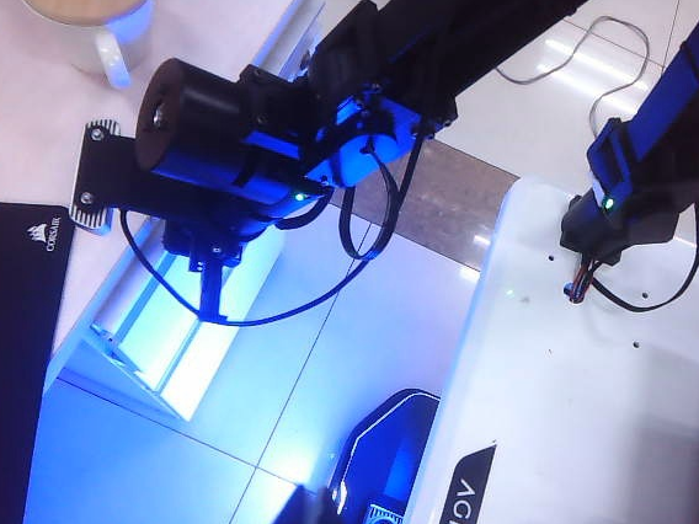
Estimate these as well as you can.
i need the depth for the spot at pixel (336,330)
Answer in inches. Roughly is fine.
Estimated at 48 in.
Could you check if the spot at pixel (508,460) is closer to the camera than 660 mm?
yes
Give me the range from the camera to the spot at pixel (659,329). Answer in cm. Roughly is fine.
The spot at pixel (659,329) sits about 50 cm away.
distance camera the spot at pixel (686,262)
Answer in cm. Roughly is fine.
That's 53 cm.
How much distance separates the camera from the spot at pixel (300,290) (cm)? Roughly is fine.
Roughly 125 cm.
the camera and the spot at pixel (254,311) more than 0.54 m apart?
yes
